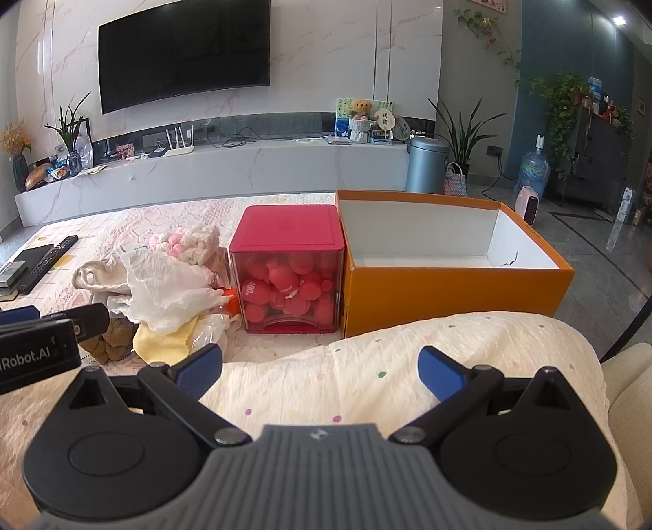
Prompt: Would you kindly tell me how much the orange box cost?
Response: Sorry, the photo can't tell me that.

Prompt: Who's farther from the camera here, pixel x=482, y=353 or the red-lidded plastic cube box at x=250, y=290?
Response: the red-lidded plastic cube box at x=250, y=290

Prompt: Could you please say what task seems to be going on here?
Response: The gripper seems to be about to sort or pack the items on the covered surface, perhaps into the open box.

Prompt: Next: depth of pixel x=577, y=246 minus depth of pixel x=365, y=292.
Response: 122.5 centimetres

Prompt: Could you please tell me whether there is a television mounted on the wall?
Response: Yes, there is.

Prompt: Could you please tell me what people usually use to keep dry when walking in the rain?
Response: An umbrella or a raincoat.

Prompt: Estimate the distance from the camera to pixel x=142, y=151.
Response: 175.6 centimetres

